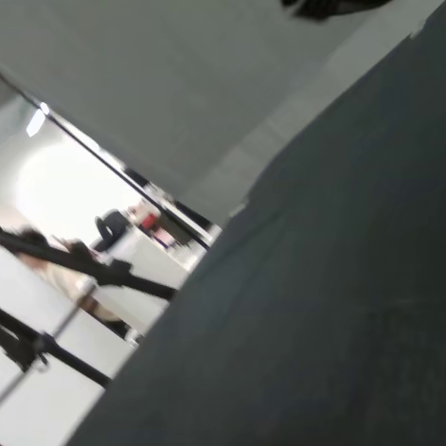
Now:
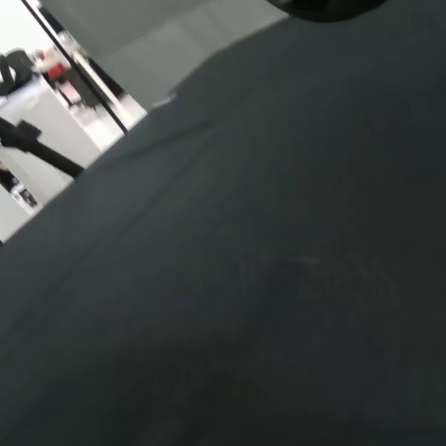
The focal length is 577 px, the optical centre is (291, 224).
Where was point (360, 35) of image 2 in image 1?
[410, 85]
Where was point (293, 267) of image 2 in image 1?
[393, 314]
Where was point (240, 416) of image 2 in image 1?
out of view
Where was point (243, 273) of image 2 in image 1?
[342, 336]
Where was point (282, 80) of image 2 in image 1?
[344, 150]
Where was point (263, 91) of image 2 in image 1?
[327, 165]
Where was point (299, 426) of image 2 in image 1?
out of view
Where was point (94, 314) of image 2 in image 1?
[199, 423]
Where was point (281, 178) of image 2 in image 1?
[361, 233]
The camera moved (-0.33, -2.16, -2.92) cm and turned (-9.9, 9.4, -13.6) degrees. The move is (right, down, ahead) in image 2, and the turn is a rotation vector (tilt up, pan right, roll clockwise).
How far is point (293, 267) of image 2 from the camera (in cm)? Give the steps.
In image 1: (393, 314)
Lens distortion: small
With the camera's turn undone = (393, 314) rotated by (9.9, -9.4, 13.6) degrees = (286, 224)
Disparity in y = 224 - 267 = -43 px
Pixels from centre = 224 - 224 = 0 px
Depth = (focal length · move down - pixels from centre · move ahead) / disparity = (577 · (-2.16) - 0 · (-2.92)) / (-43) = (-1246.32 - 0) / (-43) = -1246.32 / (-43) = 29.0 cm
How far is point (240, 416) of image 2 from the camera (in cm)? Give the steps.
In image 1: out of view, so can't triangulate
Estimated depth ≈ 22.5 cm
